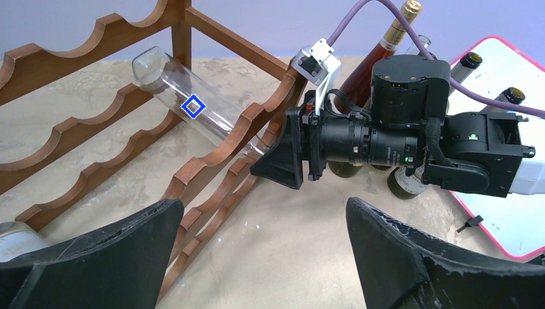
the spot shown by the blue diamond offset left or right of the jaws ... 10.9 cm left.
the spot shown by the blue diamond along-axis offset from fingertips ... 23.2 cm.
